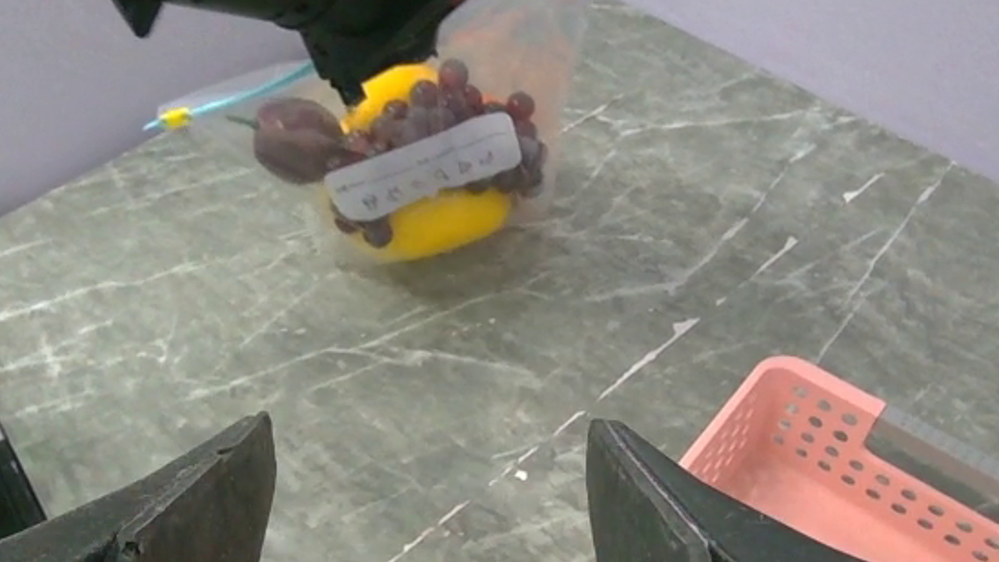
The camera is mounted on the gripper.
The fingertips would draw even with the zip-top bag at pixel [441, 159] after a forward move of 12.9 inches.
